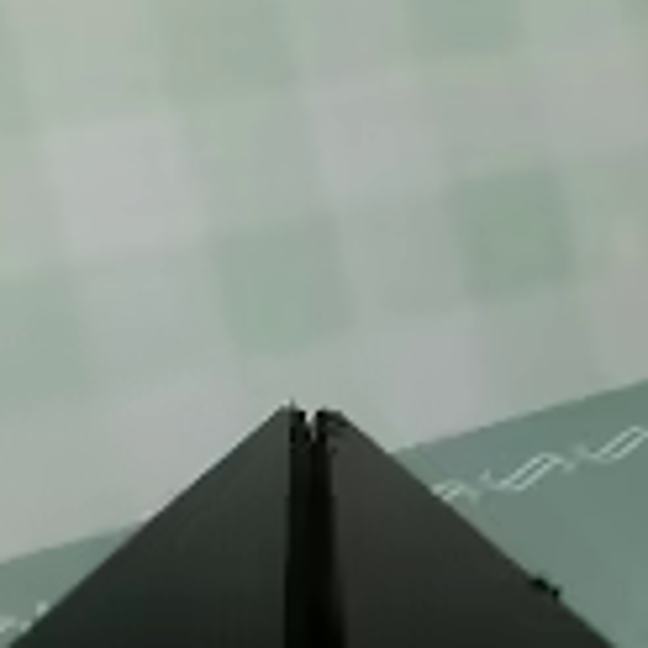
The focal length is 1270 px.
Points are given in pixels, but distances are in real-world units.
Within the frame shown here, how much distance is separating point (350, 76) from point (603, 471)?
0.500 feet

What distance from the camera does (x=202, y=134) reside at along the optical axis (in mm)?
365

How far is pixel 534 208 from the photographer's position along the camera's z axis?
0.403 m

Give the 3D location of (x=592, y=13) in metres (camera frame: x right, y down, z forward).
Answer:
(0.088, -0.102, 0.410)

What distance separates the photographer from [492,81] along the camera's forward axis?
1.304 ft

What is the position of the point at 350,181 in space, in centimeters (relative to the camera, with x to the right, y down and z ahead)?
(0.8, -4.3, 38.1)

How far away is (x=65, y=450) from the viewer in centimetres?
35.4

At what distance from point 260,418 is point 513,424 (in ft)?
0.275

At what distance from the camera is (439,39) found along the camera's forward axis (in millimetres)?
391

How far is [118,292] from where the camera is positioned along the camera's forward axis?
14.08 inches

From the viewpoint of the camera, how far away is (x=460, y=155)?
39.4cm

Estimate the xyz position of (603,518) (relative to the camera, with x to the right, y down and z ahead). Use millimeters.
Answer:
(91, 64, 415)

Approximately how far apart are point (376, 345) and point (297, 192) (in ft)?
0.172

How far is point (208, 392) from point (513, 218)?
4.44 inches

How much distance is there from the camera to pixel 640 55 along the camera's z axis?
0.416 meters

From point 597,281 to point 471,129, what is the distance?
0.066 m

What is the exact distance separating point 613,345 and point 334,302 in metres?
0.099

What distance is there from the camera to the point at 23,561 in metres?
0.352
